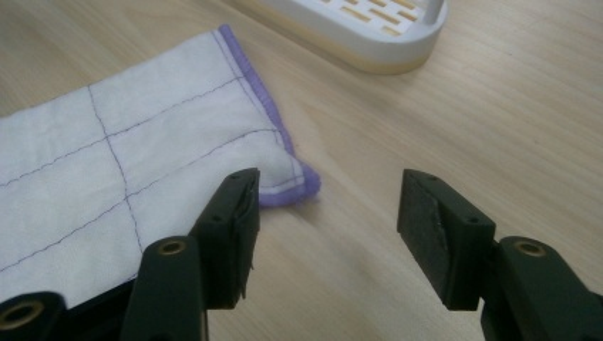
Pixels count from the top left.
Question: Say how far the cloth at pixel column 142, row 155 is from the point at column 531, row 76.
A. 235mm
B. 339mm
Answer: A

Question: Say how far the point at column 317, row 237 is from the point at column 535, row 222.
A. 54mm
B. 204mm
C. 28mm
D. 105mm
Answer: D

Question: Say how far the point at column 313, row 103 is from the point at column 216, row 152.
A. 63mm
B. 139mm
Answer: A

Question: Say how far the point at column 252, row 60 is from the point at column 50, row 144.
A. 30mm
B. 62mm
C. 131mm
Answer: C

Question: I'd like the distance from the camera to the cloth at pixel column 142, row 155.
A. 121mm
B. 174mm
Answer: B

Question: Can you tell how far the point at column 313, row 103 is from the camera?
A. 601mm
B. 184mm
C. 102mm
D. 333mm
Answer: B

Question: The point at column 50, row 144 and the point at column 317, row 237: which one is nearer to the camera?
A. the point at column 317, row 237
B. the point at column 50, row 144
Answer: A

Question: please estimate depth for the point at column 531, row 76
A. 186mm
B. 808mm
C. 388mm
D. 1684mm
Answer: A

